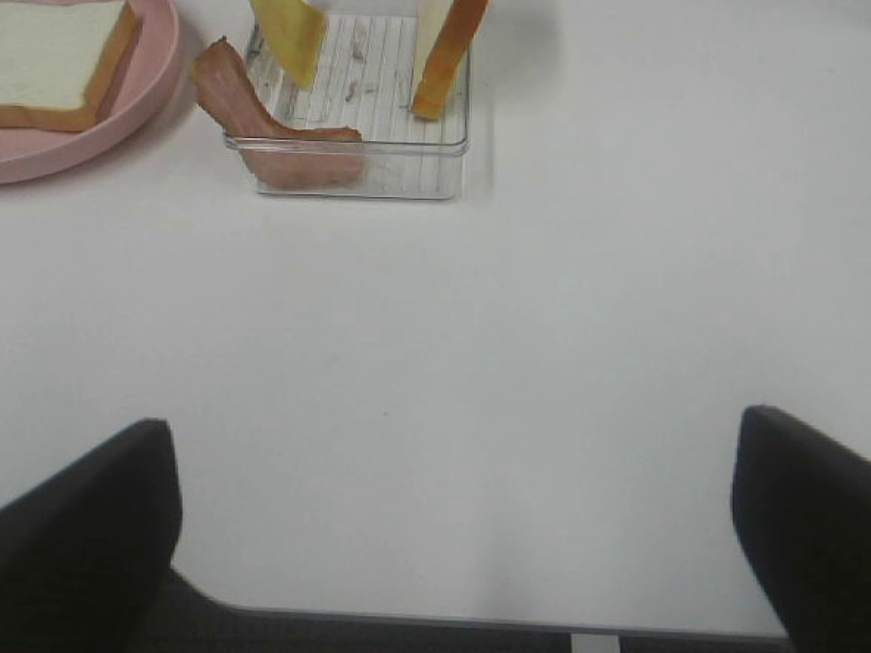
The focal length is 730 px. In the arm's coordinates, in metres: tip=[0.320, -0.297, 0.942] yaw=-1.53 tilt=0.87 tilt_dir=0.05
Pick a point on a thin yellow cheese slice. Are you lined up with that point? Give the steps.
Thin yellow cheese slice: at (292, 24)
Going straight down, the gripper lands at: (443, 597)
Gap right in the picture ≈ -0.097 m
Gap up in the picture ≈ 0.342 m
Picture right, in the arm's axes = (cos(yaw), sin(yaw)) = (cos(-1.53), sin(-1.53)) = (0.041, -0.999)
Picture up, in the arm's axes = (-sin(yaw), cos(yaw)) = (0.999, 0.041)
Move = gap right · picture right + gap up · picture up = -0.097 · (0.041, -0.999) + 0.342 · (0.999, 0.041) = (0.338, 0.111) m
Goal = tip + move = (0.320, -0.297) + (0.338, 0.111) = (0.658, -0.186) m
Distance to move = √(0.338² + 0.111²) = 0.356 m
Lined up (within 0.02 m)? 0.356 ≥ 0.02, so no
